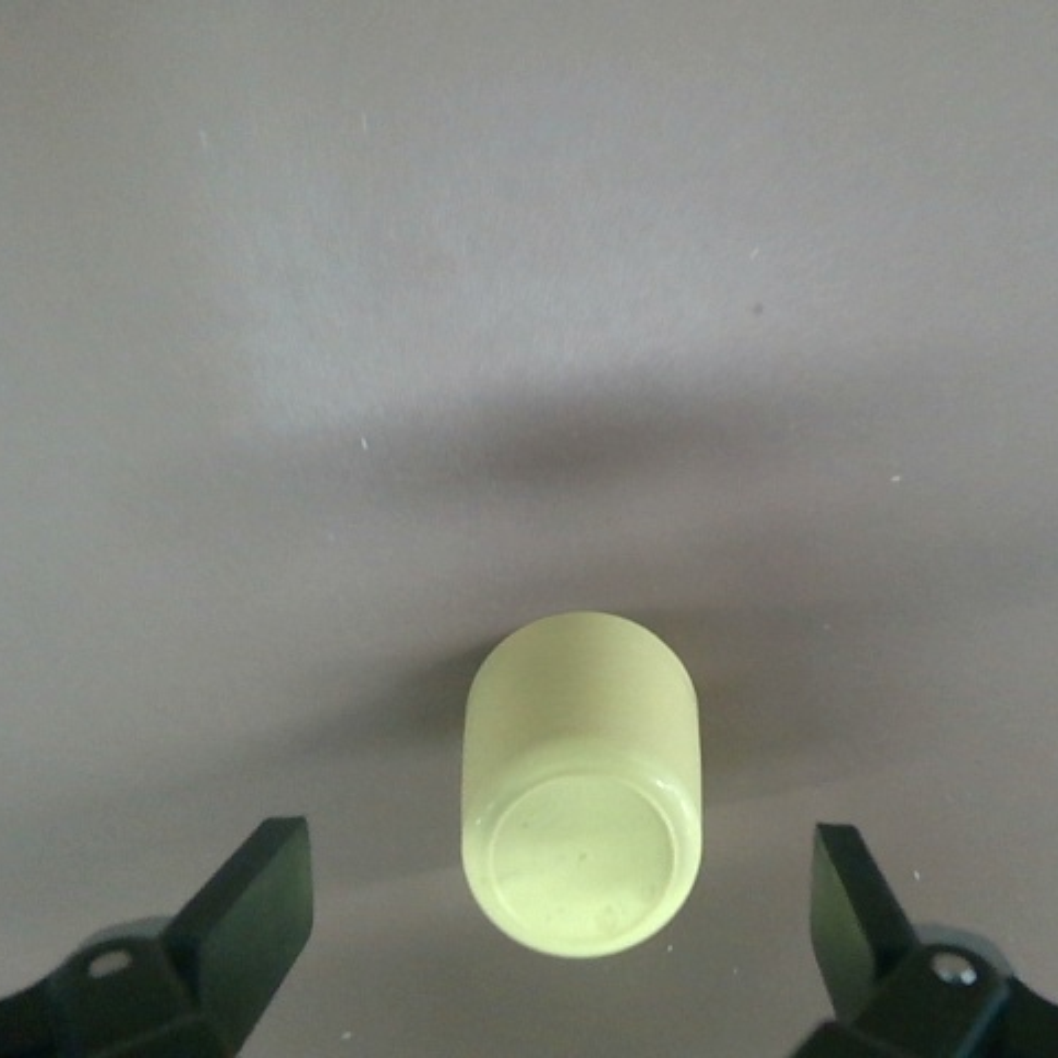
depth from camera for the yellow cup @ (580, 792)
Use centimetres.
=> 19.7 centimetres
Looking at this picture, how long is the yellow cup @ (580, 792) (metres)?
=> 0.099 metres
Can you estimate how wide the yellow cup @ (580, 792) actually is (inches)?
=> 2.3 inches
